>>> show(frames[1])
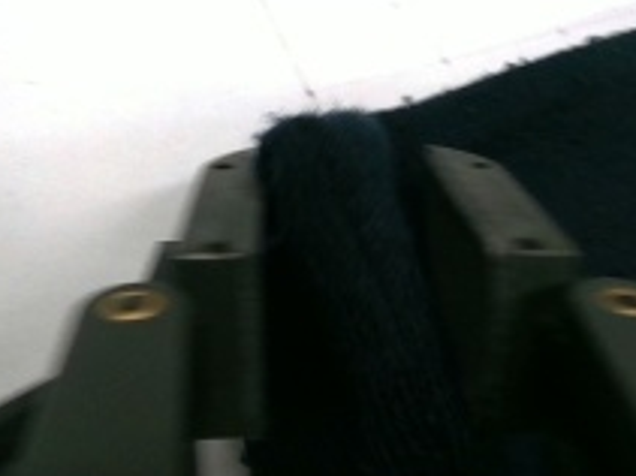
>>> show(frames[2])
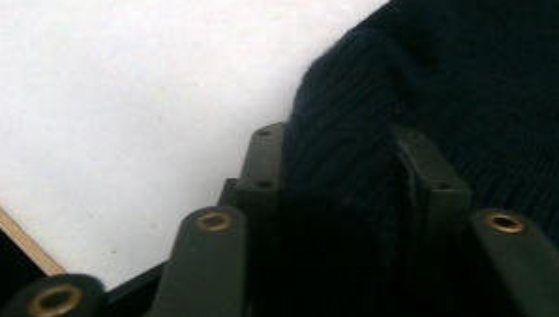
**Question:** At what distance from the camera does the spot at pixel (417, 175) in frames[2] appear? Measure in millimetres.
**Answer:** 82 mm.

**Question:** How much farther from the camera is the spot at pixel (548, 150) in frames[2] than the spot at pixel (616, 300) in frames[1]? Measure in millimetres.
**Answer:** 58 mm.

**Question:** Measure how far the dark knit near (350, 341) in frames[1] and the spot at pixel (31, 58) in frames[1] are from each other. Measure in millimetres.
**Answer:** 83 mm.

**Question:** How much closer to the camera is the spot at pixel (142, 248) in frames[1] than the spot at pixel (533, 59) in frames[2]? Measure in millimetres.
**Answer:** 48 mm.

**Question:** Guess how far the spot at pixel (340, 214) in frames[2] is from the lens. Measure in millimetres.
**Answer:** 82 mm.

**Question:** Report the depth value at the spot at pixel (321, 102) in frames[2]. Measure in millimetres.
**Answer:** 101 mm.

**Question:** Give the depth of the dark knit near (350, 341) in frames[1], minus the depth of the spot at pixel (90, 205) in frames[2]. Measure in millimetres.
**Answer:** -32 mm.

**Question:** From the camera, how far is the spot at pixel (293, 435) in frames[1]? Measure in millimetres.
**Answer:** 89 mm.

